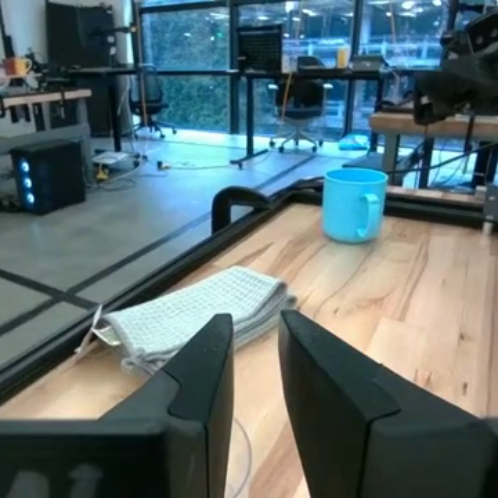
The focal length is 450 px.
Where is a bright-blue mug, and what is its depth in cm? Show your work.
Pixel: (357, 204)
Edges: (323, 203), (384, 207)
Apparent size = √((384 - 323)² + (207 - 203)²) = 61 px
Actual size ≈ 8.0 cm
Depth = focal length × actual size / apparent size = 450 × 8.0 / 61 = 59.0 cm
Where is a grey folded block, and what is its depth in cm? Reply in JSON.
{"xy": [194, 311], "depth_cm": 43.3}
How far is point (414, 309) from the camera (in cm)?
46.9
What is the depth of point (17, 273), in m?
2.536
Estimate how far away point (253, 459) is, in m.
0.299
